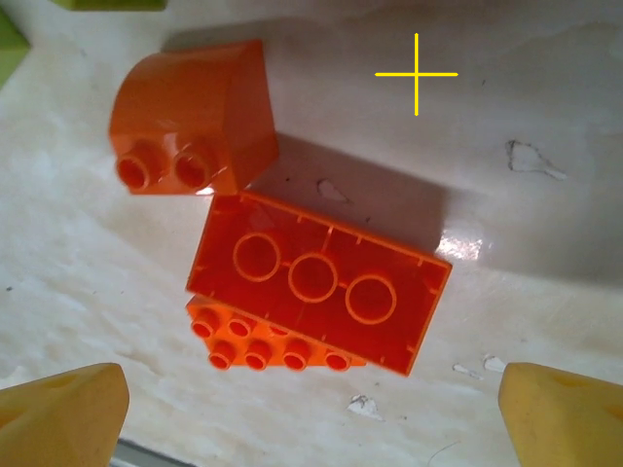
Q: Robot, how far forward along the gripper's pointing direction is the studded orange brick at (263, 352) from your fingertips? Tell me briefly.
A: 4.0 cm or so.
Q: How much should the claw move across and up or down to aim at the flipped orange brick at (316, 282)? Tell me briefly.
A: 0.1 cm to the right and 1.7 cm up.
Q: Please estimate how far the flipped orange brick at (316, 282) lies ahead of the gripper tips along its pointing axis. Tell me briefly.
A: It's 1.9 cm.
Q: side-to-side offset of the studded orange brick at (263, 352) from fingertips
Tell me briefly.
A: About 1.8 cm to the left.
